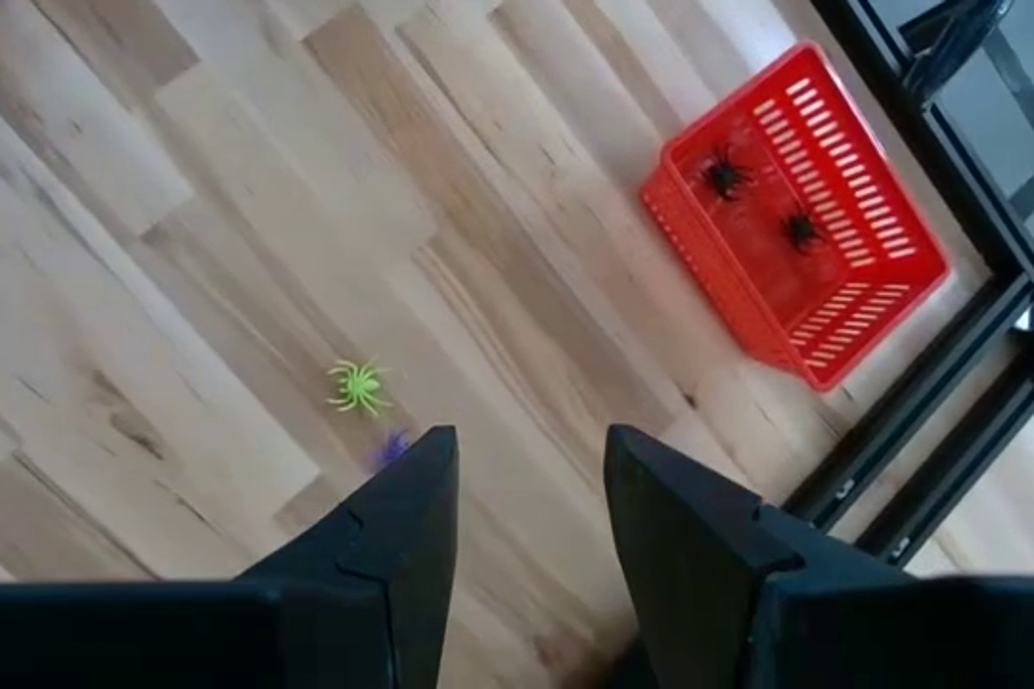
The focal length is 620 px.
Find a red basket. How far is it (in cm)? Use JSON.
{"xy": [809, 207], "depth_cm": 38.1}
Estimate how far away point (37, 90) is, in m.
0.288
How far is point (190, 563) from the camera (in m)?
0.300
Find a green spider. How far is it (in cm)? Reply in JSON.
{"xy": [359, 389], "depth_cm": 32.0}
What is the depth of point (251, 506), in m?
0.307
